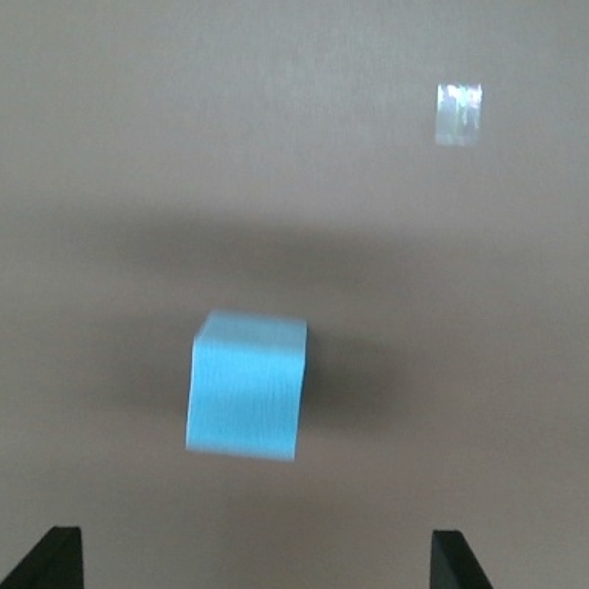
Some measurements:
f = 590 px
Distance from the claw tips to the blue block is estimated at 5.8 inches.
